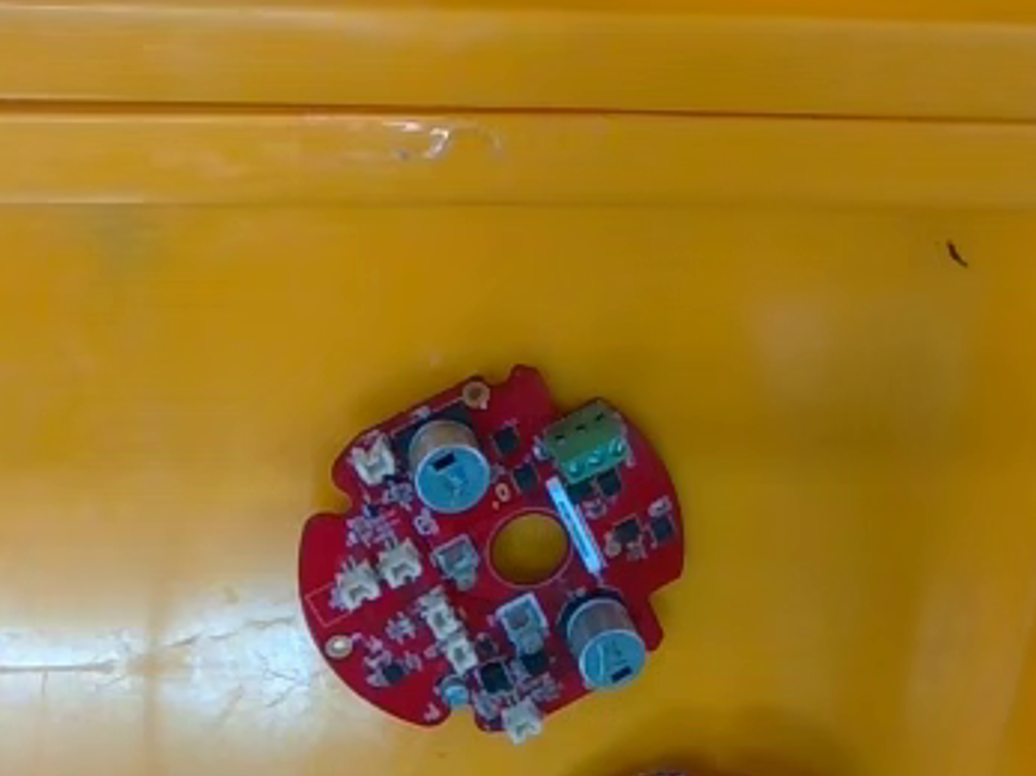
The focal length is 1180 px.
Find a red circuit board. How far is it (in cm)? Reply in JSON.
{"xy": [407, 610], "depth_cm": 27.4}
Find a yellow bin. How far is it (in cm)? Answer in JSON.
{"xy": [924, 123], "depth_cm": 18.9}
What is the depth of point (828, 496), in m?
0.289
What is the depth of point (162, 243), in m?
0.251
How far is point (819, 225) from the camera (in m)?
0.262
